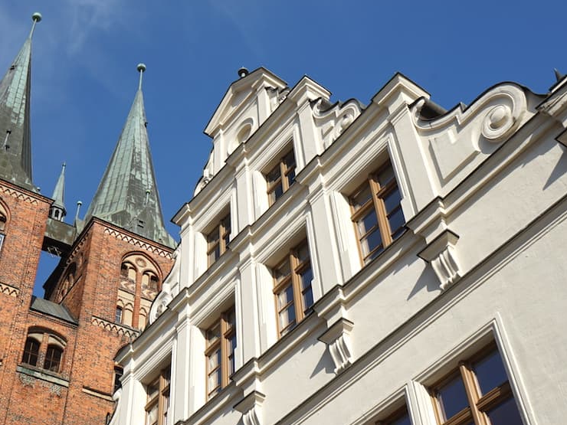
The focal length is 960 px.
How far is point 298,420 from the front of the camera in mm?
10086

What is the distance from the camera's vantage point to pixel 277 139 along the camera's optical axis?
14.2 m

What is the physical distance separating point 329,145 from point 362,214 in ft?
4.73

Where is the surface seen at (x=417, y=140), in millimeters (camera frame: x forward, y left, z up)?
(10966, -1526, 818)

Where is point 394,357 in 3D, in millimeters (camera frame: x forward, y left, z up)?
(9376, -1088, -1422)

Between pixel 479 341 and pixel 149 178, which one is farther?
pixel 149 178

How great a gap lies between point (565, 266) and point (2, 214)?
3864 cm

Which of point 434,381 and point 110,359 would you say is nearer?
point 434,381

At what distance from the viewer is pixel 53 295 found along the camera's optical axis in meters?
49.9

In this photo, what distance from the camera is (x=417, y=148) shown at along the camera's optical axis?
10854mm

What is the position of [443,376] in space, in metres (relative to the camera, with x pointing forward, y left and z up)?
(8.80, -1.46, -1.50)

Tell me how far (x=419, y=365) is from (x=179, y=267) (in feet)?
21.8

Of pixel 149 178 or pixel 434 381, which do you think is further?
pixel 149 178

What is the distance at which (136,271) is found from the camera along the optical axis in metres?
47.2

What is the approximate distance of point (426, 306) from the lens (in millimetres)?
9344

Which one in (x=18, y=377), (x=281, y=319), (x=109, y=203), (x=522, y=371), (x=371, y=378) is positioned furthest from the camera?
(x=109, y=203)

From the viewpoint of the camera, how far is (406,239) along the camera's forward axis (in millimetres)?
10069

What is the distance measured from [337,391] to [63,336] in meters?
32.7

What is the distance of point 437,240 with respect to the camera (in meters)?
9.59

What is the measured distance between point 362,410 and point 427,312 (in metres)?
1.16

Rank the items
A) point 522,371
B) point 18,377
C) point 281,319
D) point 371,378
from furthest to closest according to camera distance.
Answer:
1. point 18,377
2. point 281,319
3. point 371,378
4. point 522,371

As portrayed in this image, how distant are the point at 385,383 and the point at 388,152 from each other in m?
3.23

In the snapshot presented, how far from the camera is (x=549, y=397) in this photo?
24.8 feet
